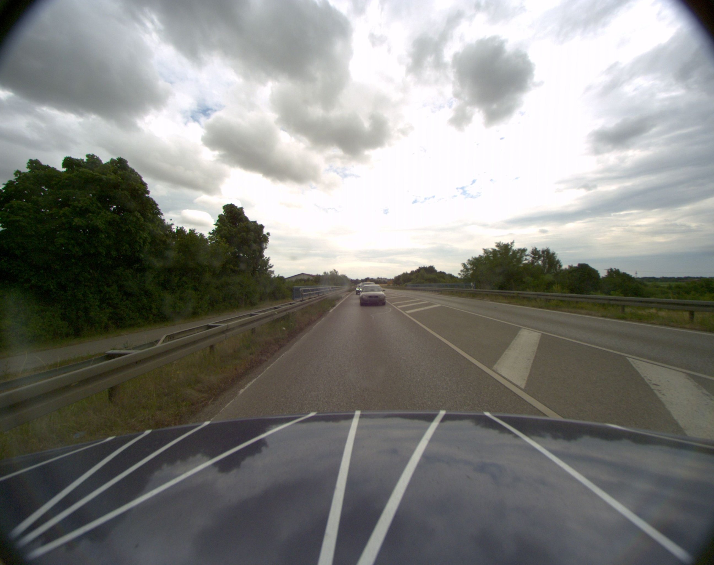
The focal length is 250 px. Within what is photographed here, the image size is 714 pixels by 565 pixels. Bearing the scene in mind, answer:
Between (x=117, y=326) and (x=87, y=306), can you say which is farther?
(x=117, y=326)

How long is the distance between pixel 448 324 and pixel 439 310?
4442 millimetres

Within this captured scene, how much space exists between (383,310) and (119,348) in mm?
11427

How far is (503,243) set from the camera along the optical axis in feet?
74.2

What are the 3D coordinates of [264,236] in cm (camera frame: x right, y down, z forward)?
(-700, -364, 1875)

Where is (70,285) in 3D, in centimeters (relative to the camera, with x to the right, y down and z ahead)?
(-1120, -1, 976)

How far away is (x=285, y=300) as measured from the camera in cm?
2097

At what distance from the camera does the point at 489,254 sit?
23.9 metres

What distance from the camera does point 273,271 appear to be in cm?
2146

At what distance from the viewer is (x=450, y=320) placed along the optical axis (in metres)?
10.4

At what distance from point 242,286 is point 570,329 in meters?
16.9

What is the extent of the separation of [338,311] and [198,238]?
34.8ft

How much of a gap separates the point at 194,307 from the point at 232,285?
3.05m

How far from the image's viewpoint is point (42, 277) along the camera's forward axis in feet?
29.3

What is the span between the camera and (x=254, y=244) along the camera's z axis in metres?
18.0

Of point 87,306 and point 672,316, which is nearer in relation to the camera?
point 672,316

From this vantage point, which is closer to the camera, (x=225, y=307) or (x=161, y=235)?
(x=161, y=235)

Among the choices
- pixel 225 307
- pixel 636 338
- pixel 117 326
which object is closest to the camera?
pixel 636 338

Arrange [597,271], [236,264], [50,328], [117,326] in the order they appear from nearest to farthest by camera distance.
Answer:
[50,328] → [117,326] → [236,264] → [597,271]

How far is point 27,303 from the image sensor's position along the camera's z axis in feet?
32.1

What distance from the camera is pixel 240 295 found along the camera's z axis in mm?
16274

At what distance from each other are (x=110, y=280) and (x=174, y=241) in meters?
4.94

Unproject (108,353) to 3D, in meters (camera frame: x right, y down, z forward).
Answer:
(-7.11, 1.94, 7.13)
